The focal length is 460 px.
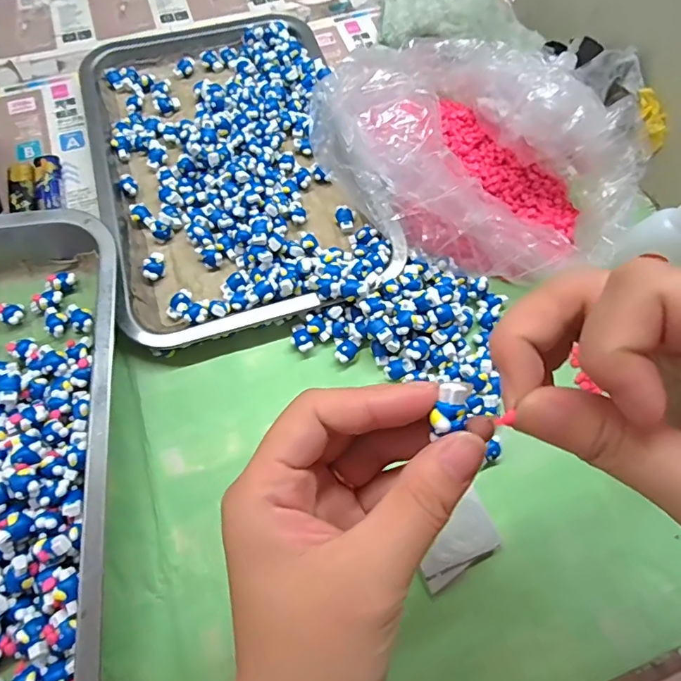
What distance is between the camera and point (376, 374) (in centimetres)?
32.5

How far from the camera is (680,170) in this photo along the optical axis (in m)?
0.362

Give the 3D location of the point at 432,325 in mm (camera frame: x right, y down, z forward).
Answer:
(62, -11, 314)

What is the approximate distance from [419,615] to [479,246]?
0.237 m

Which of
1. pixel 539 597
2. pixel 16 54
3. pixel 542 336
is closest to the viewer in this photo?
pixel 542 336

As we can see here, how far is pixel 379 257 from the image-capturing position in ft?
1.068

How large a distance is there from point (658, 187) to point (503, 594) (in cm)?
33.7

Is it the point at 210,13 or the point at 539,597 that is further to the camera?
the point at 210,13

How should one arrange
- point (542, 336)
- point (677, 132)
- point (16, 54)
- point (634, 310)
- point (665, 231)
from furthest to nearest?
point (16, 54) > point (677, 132) > point (665, 231) > point (542, 336) > point (634, 310)

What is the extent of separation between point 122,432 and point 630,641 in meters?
0.323

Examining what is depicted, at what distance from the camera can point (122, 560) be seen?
0.273 m

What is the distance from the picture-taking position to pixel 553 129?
0.321 m

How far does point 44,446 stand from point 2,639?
10.0cm

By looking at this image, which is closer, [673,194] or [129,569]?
[129,569]

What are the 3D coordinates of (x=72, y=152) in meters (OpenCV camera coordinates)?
(-0.230, -0.161, 0.388)

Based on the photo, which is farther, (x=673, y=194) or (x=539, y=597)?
(x=673, y=194)

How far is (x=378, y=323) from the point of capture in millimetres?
310

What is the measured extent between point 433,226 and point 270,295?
0.125 metres

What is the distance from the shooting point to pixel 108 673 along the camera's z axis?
25.3 centimetres

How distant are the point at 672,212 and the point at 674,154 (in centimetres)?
9.1

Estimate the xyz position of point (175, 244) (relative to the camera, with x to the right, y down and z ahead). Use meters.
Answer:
(-0.128, -0.075, 0.355)

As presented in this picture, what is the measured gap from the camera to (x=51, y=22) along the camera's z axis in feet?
1.464

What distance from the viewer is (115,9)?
1.507ft
